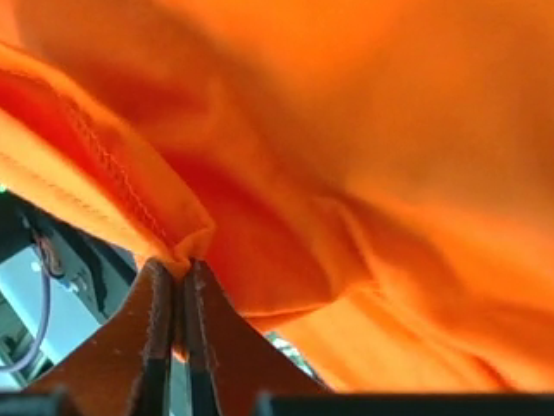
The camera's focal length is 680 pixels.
Could you work out the distance between the spot at pixel <447, 335> and the spot at pixel <197, 320>?
1: 7.1 inches
2: 15.2 inches
3: 3.3 inches
3
Could you work out the distance between the spot at pixel <221, 235> and the spot at pixel <537, 370>?
1: 3.1 inches
2: 1.9 inches
1
Could you work out the distance between the spot at pixel <401, 292> and the spot at pixel <456, 356>?
1: 1.8 inches
2: 1.0 inches
2
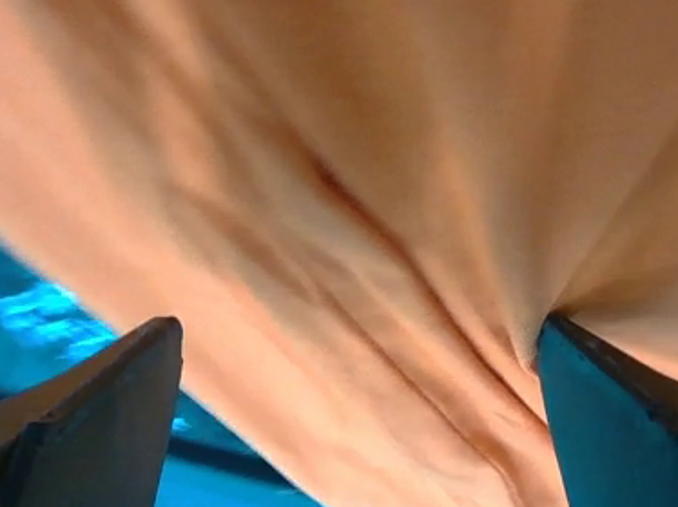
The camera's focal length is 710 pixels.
Could you work out the distance between the spot at pixel <446, 433> and the spot at pixel <660, 109>?
1: 6.5 inches
2: 4.3 inches
3: 10.0 inches
4: 2.8 inches
2
Could you work out the distance between the spot at pixel <82, 401> and the spot at pixel <626, 334>?
1: 1.2 inches
2: 7.3 inches
3: 2.2 inches
4: 4.0 inches
4
Could you work out the distance between the spot at pixel <430, 341> and the spot at pixel <416, 406>?
1: 4.7 inches
2: 0.5 inches
3: 1.1 inches
4: 2.2 inches
3
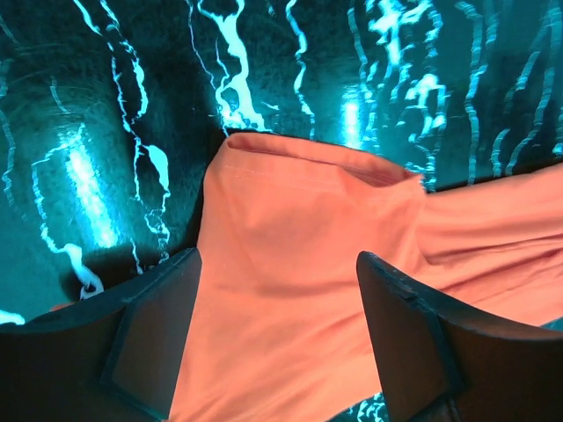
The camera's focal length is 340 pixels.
Could you work out the distance between the spot at pixel <493, 284> and the spot at pixel <299, 164>?
1: 9.9 inches
2: 45.8 inches
3: 21.2 inches
1
Could you work out the distance between the spot at pixel <391, 340> and the spot at pixel <281, 276>?
1: 9.1 inches
2: 2.6 inches
3: 4.9 inches
3
Could you work out the distance between the spot at pixel <520, 146> and the spot at pixel <449, 376>?
1: 21.5 inches
2: 40.8 inches
3: 77.2 inches
4: 11.4 inches
4
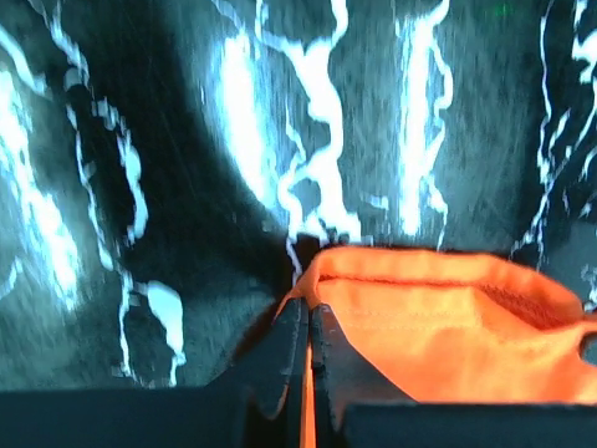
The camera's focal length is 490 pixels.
Could you work out the distance between the spot at pixel <583, 120> and the spot at pixel <185, 266>?
1: 5.6 inches
2: 7.9 inches
1
Could you work out the distance between the spot at pixel <590, 372> and the spot at pixel <534, 30>?
1: 5.4 inches
2: 20.7 inches
3: 10.6 inches
4: 40.4 inches
1
Could you work out the distance between the spot at pixel <455, 371> and the spot at pixel <210, 9>?
1: 3.6 inches
2: 6.1 inches
2
